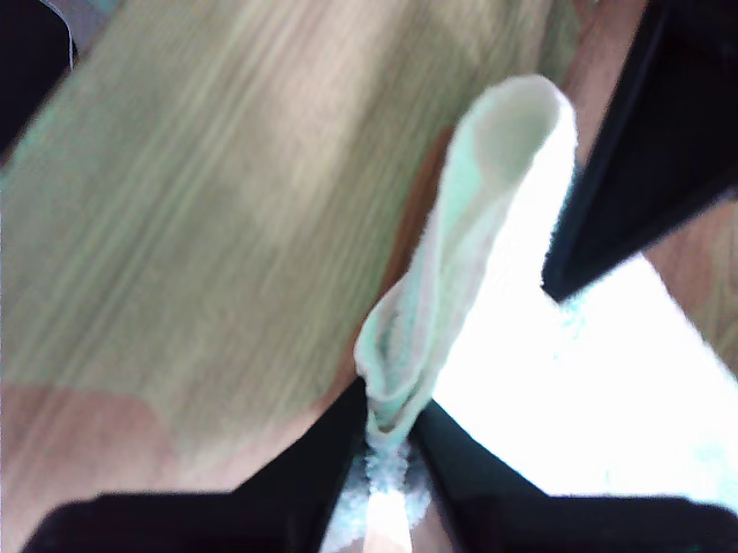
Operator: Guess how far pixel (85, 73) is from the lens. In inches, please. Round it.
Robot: About 4 in.
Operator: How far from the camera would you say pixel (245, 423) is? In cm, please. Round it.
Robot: About 12 cm.
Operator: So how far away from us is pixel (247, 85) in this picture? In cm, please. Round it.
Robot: About 12 cm.
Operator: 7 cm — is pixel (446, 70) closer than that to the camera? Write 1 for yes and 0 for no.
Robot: 0
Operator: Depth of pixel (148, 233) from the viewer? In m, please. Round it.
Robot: About 0.10 m.
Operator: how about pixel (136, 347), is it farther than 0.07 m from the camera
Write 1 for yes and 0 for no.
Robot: 1
